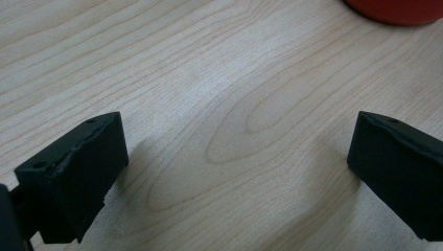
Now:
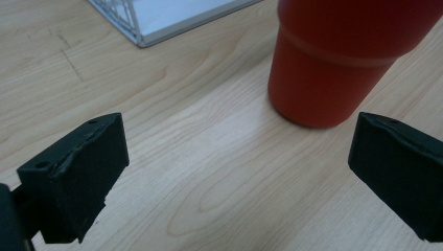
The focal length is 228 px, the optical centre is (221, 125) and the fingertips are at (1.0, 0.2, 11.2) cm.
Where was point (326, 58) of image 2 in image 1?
out of view
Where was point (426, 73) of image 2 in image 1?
out of view
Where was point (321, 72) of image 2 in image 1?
out of view
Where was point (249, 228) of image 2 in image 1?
[317, 153]
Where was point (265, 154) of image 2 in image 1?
[332, 60]
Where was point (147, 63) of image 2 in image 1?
out of view
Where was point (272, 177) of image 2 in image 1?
[342, 89]
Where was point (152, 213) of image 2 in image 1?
[182, 134]
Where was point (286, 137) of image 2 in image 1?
[361, 38]
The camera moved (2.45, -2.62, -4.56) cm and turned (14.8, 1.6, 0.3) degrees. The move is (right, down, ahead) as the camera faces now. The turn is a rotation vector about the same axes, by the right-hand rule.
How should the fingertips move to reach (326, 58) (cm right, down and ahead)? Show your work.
Same point in image 1: out of view, so can't triangulate
Depth ≈ 14.2 cm
Right of the camera = (x - centre x) × depth / focal length = (326 - 221) × 14.2 / 228 = 6.5 cm
Down from the camera = (y - centre y) × depth / focal length = (58 - 125) × 14.2 / 228 = -4.2 cm
Offset = (right, down, depth) - fingertips = (6.5, -4.2, 14.2) - (1.0, 0.2, 11.2) = (5.5, -4.4, 3.0) cm
Is that point where the fingertips would close? no
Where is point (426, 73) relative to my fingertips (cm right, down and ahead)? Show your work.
Same point in image 1: out of view, so can't triangulate
Depth ≈ 24.3 cm
Right of the camera ≈ 22.1 cm
Down from the camera ≈ -5.6 cm
Offset = (right, down, depth) - fingertips = (22.1, -5.6, 24.3) - (1.0, 0.2, 11.2) = (21.1, -5.8, 13.1) cm
Is that point where the fingertips would close? no
